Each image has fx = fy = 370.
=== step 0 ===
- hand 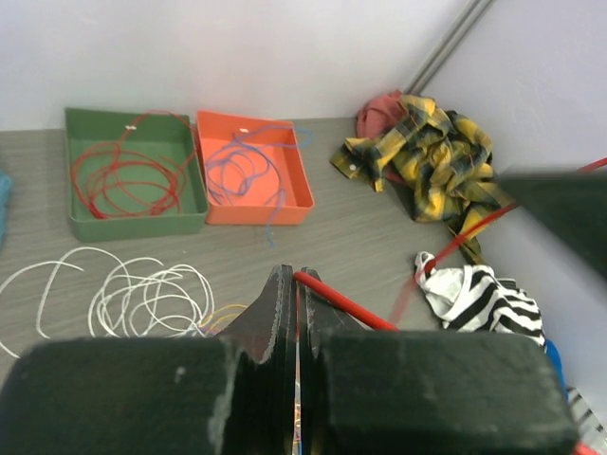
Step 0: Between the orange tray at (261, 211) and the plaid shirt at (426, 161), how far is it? 36.9 cm or so.
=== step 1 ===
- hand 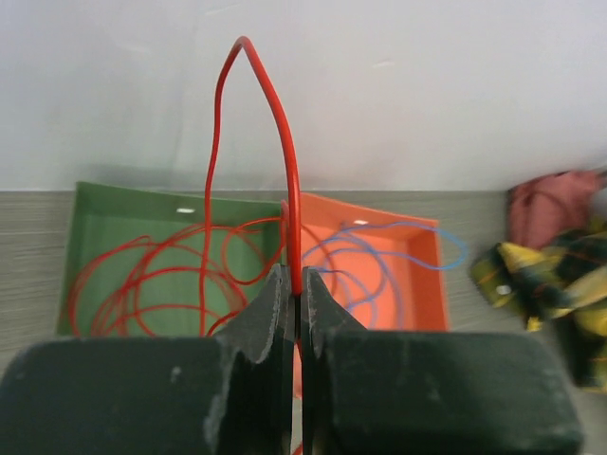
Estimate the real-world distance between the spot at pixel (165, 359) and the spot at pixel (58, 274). 36.5 cm or so.
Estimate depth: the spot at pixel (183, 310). Roughly 36.1 cm from the viewpoint.
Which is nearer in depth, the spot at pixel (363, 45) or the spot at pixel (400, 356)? The spot at pixel (400, 356), it seems.
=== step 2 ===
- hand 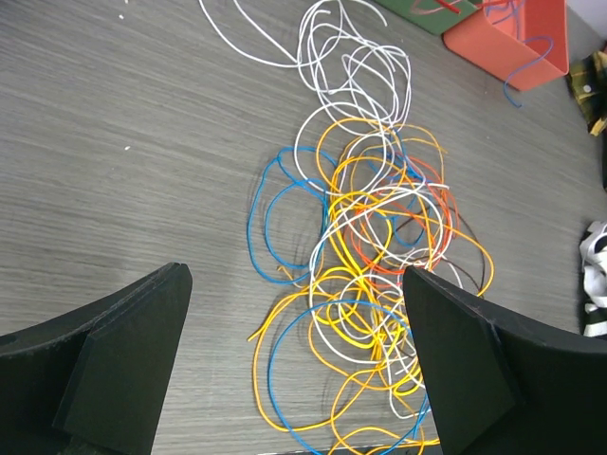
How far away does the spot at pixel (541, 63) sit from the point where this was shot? 47.2 cm or so.
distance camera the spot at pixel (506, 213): Depth: 49.4 cm.
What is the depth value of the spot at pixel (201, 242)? That's 29.1 cm.
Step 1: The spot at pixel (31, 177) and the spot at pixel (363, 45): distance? My estimate is 30.4 cm.
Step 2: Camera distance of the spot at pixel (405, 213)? Its depth is about 36.3 cm.
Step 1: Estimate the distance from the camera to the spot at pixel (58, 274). Roughly 33.0 cm from the viewpoint.
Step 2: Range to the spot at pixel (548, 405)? 6.3 cm from the camera.
